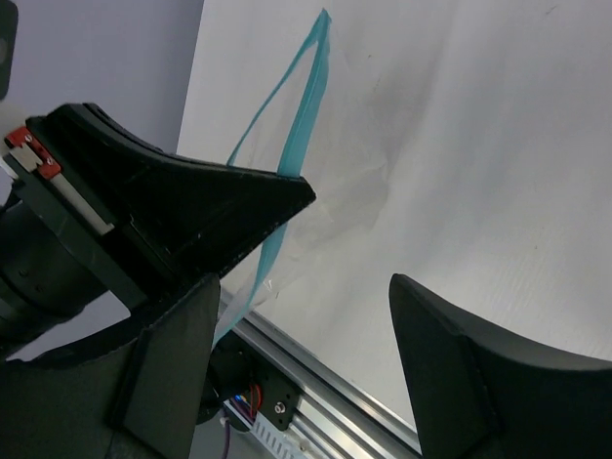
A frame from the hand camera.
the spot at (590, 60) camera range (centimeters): 28
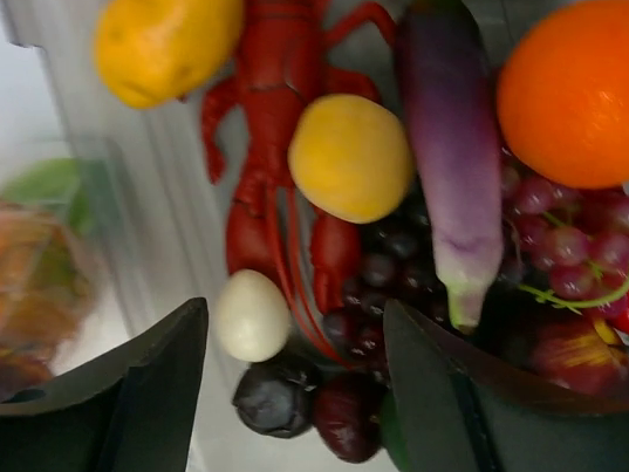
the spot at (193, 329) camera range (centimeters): 13
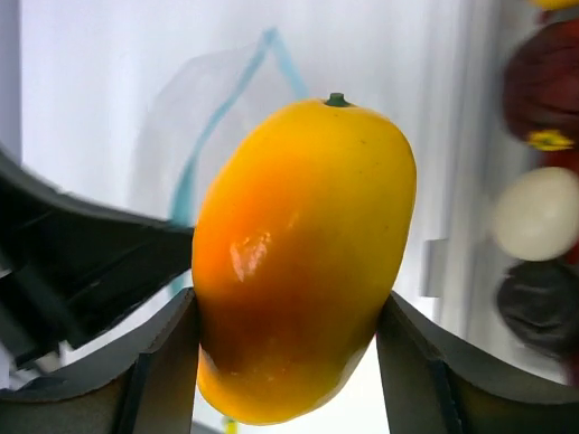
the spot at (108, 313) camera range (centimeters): 21
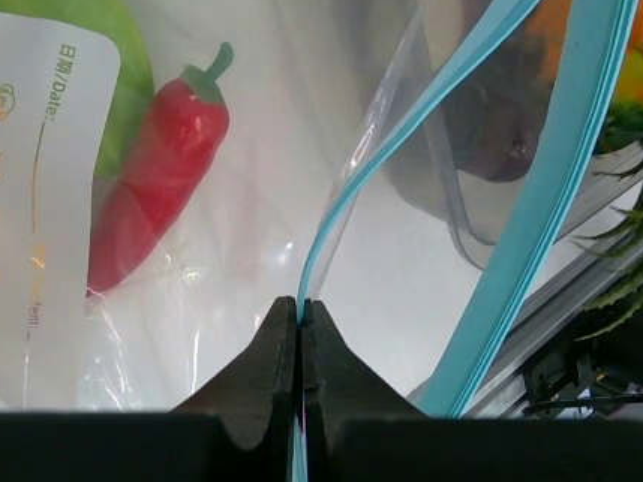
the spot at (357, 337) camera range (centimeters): 38
